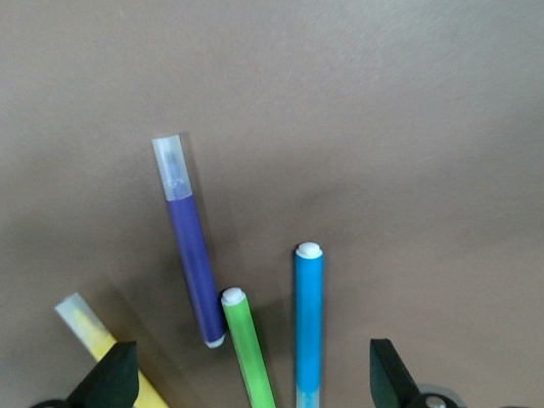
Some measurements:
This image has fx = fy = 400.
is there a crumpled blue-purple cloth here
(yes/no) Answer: no
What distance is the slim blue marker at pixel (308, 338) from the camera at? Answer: 241 millimeters
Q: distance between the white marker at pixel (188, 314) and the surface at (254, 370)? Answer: I'd need a view that shows the white marker, and this one doesn't.
